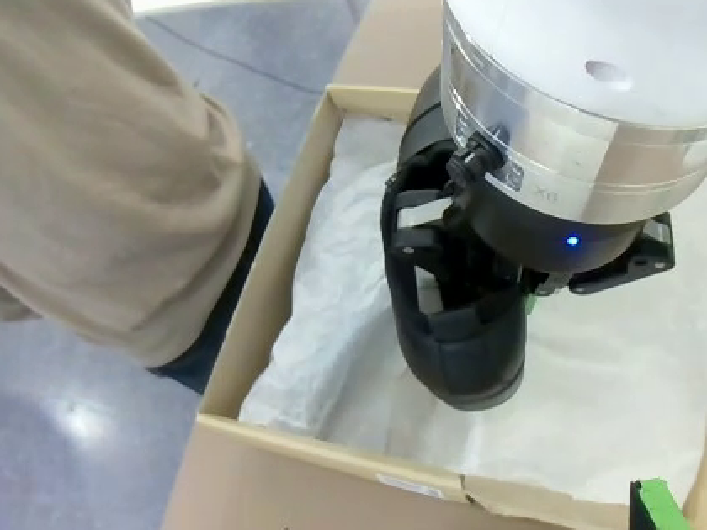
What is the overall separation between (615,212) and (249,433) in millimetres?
343

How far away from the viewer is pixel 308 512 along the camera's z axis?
1.645ft

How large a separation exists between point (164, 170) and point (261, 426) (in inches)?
10.37

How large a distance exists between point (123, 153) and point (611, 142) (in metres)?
0.476

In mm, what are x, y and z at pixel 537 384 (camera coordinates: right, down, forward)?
(130, 83, 408)

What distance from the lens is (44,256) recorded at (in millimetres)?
484

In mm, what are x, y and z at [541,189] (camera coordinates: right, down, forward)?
(47, -20, 150)

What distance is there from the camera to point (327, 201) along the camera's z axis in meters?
0.519

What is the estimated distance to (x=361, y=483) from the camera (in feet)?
1.640

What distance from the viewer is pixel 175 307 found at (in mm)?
619

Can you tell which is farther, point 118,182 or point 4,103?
point 118,182

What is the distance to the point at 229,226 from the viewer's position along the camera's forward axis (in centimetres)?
64.2

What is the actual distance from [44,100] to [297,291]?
262 mm

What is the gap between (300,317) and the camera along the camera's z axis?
1.537 ft

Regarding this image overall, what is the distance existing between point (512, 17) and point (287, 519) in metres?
0.488

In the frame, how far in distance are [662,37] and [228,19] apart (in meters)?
2.446

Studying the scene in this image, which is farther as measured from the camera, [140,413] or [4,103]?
[140,413]

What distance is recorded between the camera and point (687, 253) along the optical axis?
16.57 inches

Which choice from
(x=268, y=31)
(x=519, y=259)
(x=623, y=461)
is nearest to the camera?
(x=519, y=259)

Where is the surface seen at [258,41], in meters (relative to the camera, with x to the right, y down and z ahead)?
(-0.365, -0.837, 2.163)

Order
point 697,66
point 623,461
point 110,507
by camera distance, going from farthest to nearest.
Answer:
point 110,507
point 623,461
point 697,66

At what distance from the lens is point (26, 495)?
5.218ft

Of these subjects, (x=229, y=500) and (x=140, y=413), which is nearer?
(x=229, y=500)
